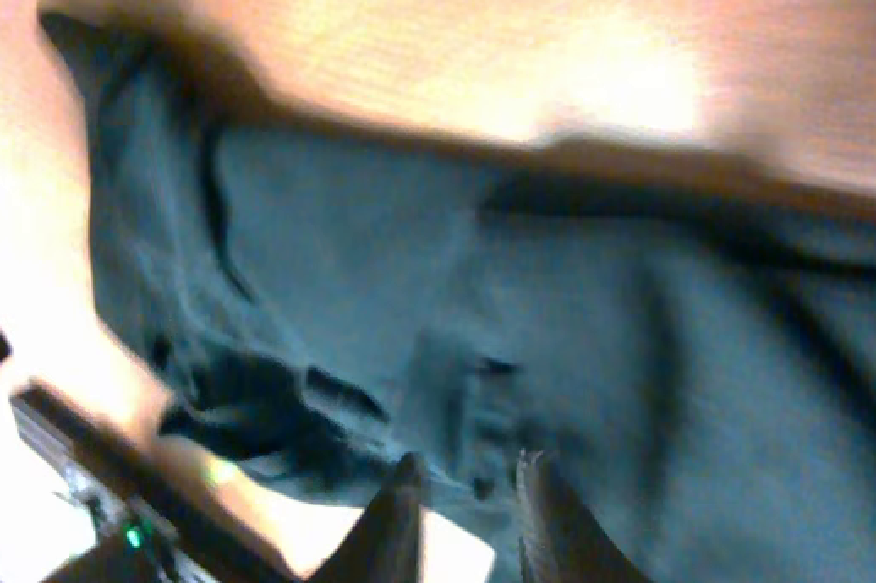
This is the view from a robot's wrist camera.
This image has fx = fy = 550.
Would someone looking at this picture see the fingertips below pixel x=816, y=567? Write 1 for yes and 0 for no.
0
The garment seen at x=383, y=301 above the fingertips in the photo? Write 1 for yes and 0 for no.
1
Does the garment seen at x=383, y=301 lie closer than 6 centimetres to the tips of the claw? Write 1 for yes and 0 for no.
0
